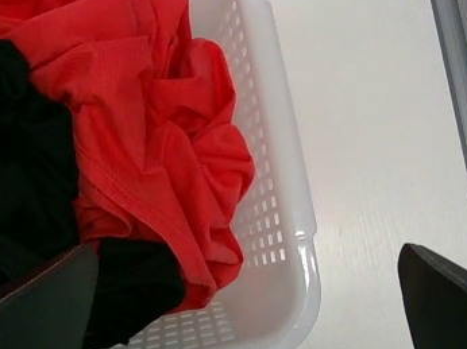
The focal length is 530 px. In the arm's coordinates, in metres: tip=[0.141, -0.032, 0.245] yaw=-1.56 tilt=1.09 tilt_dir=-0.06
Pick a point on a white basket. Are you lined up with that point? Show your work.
White basket: pixel (282, 271)
Where the gripper would land if lowered vertically: (213, 283)
Gap right in the picture ≈ 0.038 m
Gap up in the picture ≈ 0.007 m
Picture right, in the arm's axes = (cos(yaw), sin(yaw)) = (cos(-1.56), sin(-1.56)) = (0.011, -1.000)
Picture up, in the arm's axes = (-sin(yaw), cos(yaw)) = (1.000, 0.011)
Move = gap right · picture right + gap up · picture up = 0.038 · (0.011, -1.000) + 0.007 · (1.000, 0.011) = (0.007, -0.038) m
New position = tip + move = (0.141, -0.032) + (0.007, -0.038) = (0.148, -0.070) m
Distance to move = √(0.007² + (-0.038)²) = 0.039 m
Lined up (within 0.02 m)? 0.039 ≥ 0.02, so no
